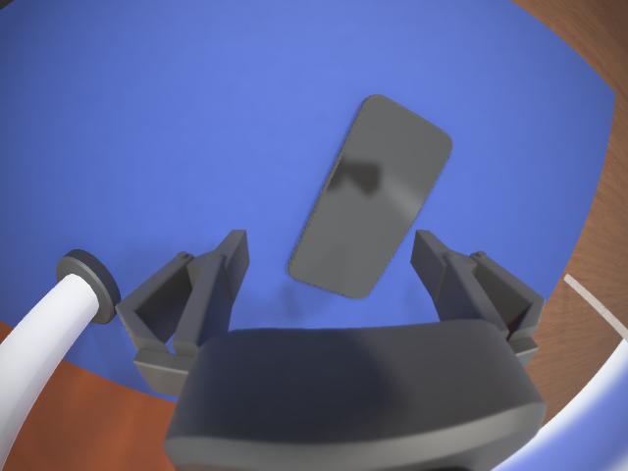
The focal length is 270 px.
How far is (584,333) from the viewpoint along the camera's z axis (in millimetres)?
1357

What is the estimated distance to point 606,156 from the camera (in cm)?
75.3

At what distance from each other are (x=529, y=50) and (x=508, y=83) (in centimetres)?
4.7

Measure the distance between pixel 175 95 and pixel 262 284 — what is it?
0.168 metres

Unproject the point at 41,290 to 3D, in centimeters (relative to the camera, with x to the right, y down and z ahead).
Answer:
(-38.4, 7.8, 23.4)

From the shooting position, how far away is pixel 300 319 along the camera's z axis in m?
0.245

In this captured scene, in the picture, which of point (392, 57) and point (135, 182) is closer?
point (392, 57)

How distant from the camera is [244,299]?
9.22 inches

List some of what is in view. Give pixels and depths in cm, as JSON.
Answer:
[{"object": "phone", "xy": [370, 198], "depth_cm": 18.9}]

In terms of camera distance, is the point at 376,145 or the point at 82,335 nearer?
the point at 376,145

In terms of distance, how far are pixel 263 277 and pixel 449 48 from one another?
238 millimetres

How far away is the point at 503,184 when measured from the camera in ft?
0.633

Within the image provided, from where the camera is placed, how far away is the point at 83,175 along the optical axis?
0.177 metres

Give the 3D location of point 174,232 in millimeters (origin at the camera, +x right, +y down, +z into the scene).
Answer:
(-117, -3, 204)

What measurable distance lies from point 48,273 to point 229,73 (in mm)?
329

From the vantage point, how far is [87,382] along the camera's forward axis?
0.405 m

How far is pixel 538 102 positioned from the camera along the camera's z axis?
15.9cm

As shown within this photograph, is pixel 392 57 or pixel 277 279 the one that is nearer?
pixel 392 57
